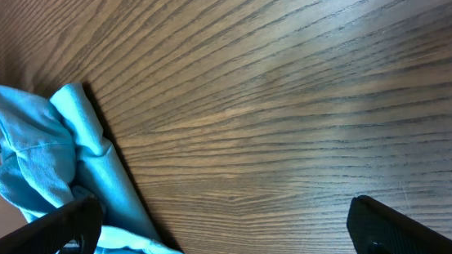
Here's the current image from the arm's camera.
The cloth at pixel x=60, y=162 is located 22 cm from the end effector's fingertips.
